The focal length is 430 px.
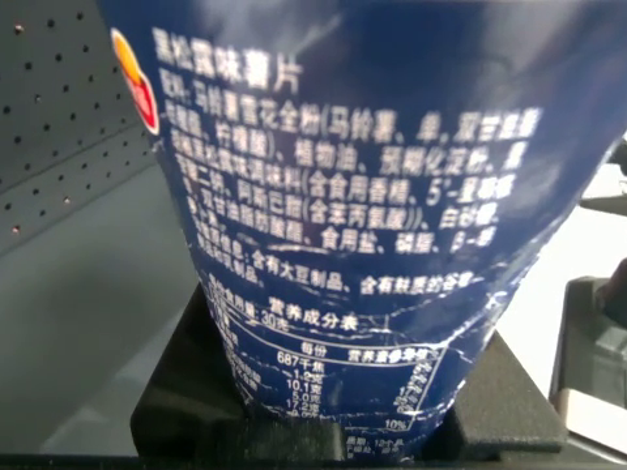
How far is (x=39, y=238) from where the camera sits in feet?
1.084

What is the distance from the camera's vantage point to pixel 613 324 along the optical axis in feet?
1.397

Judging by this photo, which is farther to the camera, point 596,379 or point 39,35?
point 596,379

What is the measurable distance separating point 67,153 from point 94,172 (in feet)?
0.116

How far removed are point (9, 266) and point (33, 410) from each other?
4.70 inches

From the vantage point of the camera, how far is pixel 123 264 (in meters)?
0.335

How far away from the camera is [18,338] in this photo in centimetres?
27.0

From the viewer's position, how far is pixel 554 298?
1.511 ft

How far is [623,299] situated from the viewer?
1.356 ft

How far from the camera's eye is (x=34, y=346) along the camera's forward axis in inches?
10.58

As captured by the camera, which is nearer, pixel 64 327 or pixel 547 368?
pixel 64 327

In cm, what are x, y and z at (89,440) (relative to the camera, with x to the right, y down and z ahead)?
(-13.1, 12.0, 24.0)

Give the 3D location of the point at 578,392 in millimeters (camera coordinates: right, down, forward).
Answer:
(218, 130, 368)

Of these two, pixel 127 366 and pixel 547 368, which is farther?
pixel 547 368

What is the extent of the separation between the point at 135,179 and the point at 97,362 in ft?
0.636

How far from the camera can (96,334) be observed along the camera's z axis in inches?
11.28

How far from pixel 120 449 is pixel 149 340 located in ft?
0.240

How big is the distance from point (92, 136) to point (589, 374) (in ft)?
1.527

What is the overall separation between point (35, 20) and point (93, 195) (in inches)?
5.83

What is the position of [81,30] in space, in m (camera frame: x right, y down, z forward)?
(-0.164, -0.144, 0.294)

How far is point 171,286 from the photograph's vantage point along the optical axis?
33.2 centimetres
